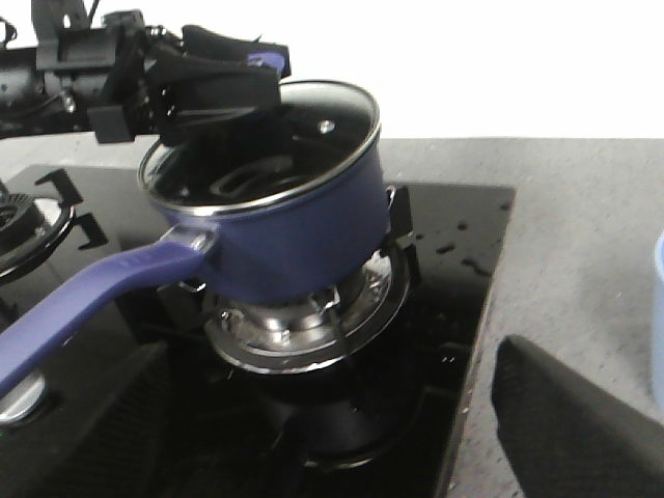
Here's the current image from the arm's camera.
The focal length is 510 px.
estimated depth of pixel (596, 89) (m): 0.501
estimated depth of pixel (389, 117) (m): 0.610
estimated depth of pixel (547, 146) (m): 0.541
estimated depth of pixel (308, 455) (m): 0.321
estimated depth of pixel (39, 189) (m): 0.740
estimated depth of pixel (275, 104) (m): 0.318
